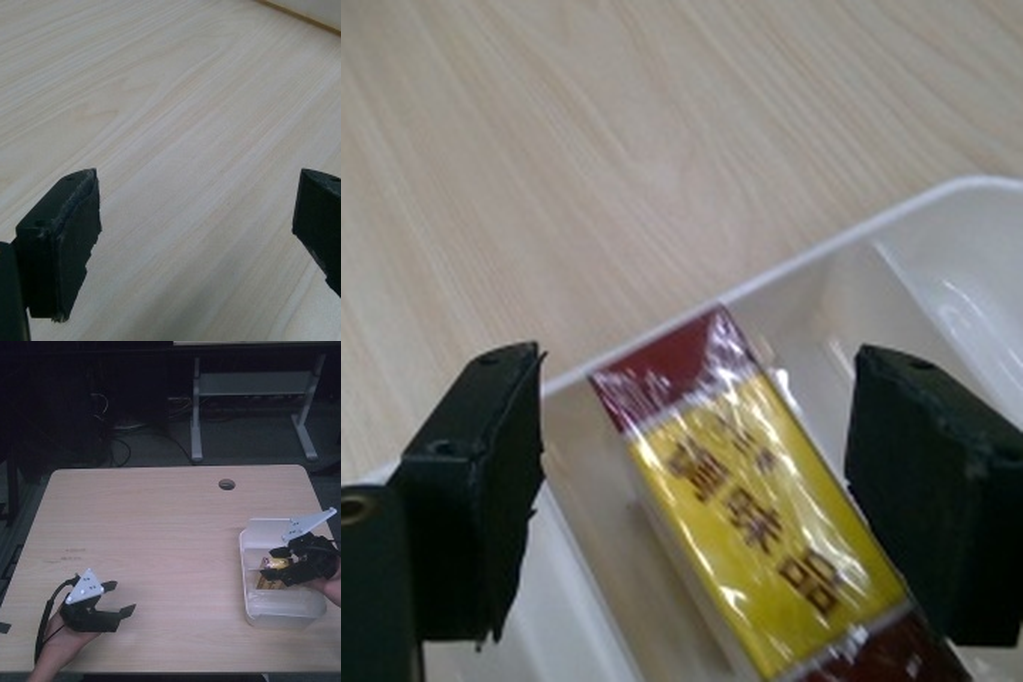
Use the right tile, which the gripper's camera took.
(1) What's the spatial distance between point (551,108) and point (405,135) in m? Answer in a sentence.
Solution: My estimate is 0.062 meters.
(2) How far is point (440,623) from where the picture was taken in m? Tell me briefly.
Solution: Somewhere near 0.073 meters.
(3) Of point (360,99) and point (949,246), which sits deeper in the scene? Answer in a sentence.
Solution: My answer is point (360,99).
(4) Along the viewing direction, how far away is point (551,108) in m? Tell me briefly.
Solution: Looks like 0.268 meters.
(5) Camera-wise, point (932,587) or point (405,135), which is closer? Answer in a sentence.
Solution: Point (932,587) is nearer the lens.
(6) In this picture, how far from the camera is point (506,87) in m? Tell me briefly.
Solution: 0.272 meters.
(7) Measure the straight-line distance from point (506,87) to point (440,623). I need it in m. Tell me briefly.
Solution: 0.249 meters
